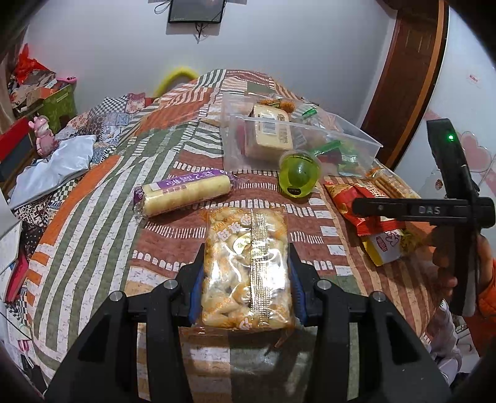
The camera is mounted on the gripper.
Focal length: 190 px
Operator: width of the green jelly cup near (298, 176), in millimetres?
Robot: 53mm.
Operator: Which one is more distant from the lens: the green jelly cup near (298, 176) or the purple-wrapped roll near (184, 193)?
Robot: The green jelly cup.
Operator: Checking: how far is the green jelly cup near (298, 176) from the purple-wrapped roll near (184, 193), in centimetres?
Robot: 12.2cm.
